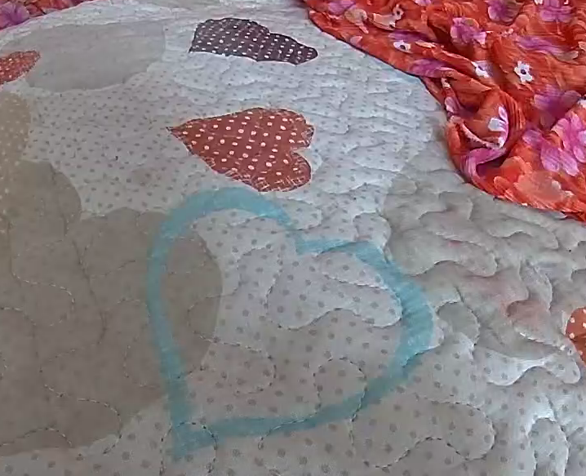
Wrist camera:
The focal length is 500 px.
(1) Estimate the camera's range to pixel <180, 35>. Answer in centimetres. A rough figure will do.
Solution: It's about 29 cm away.
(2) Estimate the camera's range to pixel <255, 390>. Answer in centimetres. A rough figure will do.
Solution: It's about 12 cm away.
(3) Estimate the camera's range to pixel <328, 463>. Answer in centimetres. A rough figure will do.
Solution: It's about 11 cm away.
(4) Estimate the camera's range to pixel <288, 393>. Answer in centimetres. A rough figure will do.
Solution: It's about 13 cm away.
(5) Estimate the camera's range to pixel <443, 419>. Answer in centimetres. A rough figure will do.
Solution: It's about 12 cm away.
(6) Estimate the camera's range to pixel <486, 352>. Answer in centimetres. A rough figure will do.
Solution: It's about 14 cm away.
